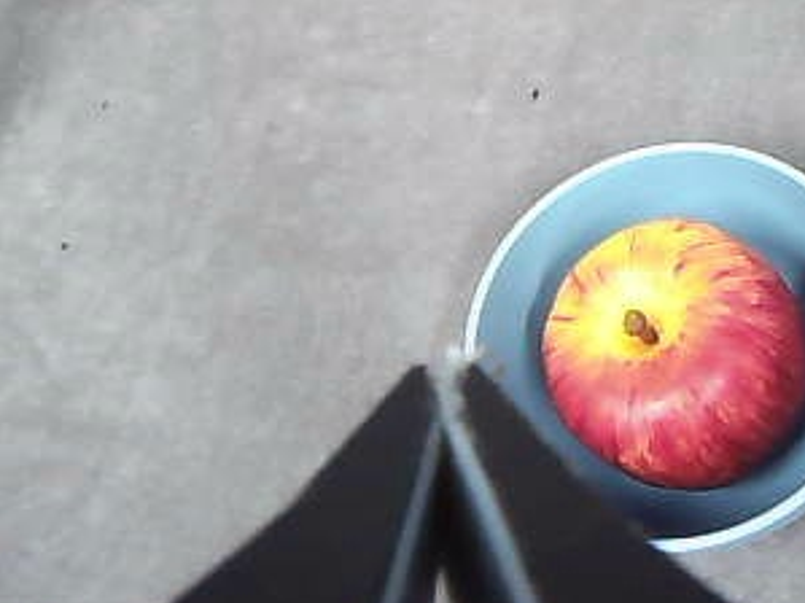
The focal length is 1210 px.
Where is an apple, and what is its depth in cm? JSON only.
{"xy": [677, 353], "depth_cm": 32.6}
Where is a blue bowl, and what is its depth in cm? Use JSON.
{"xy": [747, 192], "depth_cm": 36.9}
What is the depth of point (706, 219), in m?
0.383
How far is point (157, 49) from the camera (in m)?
0.569
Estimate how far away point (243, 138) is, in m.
0.519
